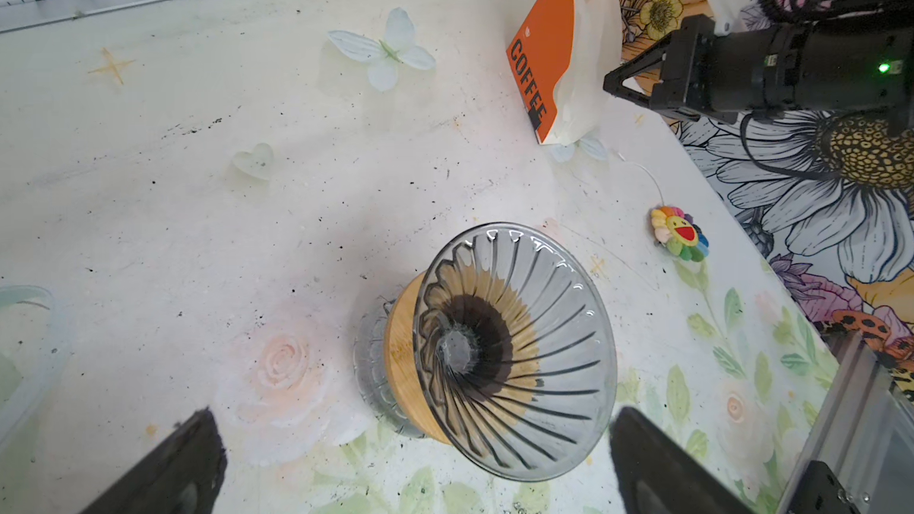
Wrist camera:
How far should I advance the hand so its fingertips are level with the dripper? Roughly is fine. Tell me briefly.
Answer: The along-axis distance from the fingertips to the dripper works out to 12 cm.
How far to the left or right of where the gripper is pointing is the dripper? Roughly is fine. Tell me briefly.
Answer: The left/right displacement of the dripper relative to the tool tip is 6 cm right.
